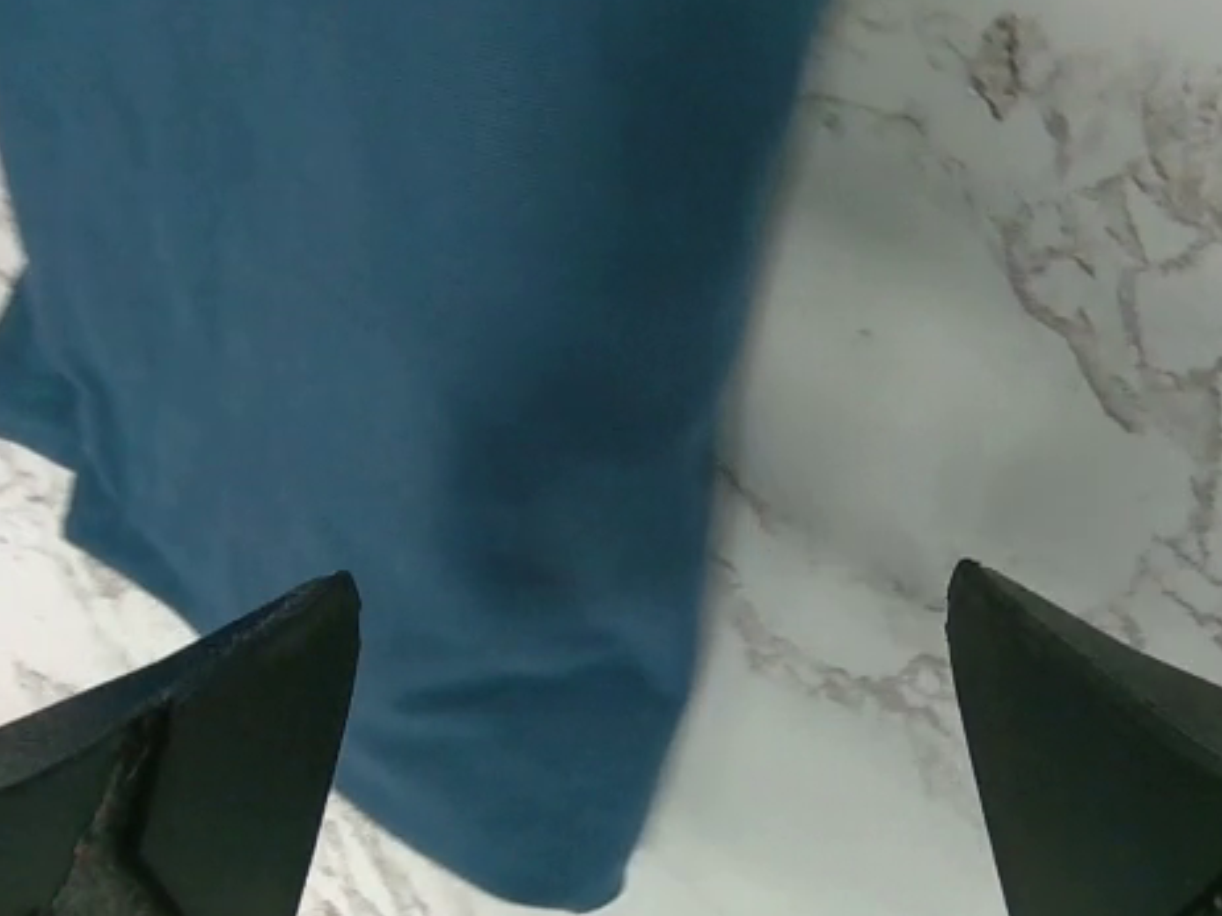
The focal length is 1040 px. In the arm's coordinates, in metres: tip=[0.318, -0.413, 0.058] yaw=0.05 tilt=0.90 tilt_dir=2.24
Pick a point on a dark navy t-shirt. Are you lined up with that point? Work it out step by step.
Dark navy t-shirt: pixel (389, 128)
Going straight down, the gripper lands at: (778, 542)
Error right in the picture ~ -0.052 m
Error up in the picture ~ 0.070 m
Picture right, in the arm's axes = (cos(yaw), sin(yaw)) = (cos(0.05), sin(0.05)) = (0.999, 0.050)
Picture up, in the arm's axes = (-sin(yaw), cos(yaw)) = (-0.050, 0.999)
Move = error right * picture right + error up * picture up = -0.052 * (0.999, 0.050) + 0.070 * (-0.050, 0.999) = (-0.055, 0.067) m
New position = tip + move = (0.318, -0.413) + (-0.055, 0.067) = (0.263, -0.346) m
Distance to move = sqrt((-0.055)**2 + 0.067**2) = 0.087 m
Lined up (within 0.02 m)? 0.087 >= 0.02, so no
